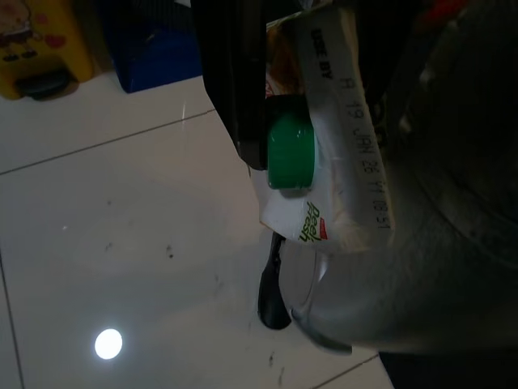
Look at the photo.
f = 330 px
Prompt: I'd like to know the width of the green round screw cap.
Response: approx. 1.2 cm

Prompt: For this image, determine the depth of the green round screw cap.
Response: approx. 8.1 cm

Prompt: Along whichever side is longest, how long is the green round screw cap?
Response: approx. 2.0 cm

